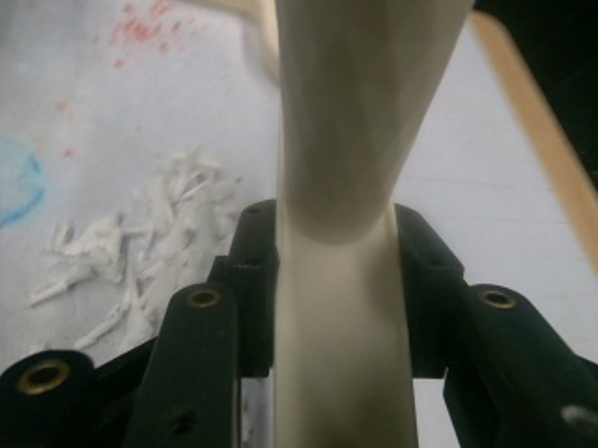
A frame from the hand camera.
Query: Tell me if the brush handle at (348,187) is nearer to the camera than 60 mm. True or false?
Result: false
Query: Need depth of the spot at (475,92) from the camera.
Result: approx. 371 mm
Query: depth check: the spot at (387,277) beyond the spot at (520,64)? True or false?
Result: false
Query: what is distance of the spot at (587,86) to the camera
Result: approx. 1329 mm
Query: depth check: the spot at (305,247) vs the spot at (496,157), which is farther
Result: the spot at (496,157)
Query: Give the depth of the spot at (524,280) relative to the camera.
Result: approx. 276 mm
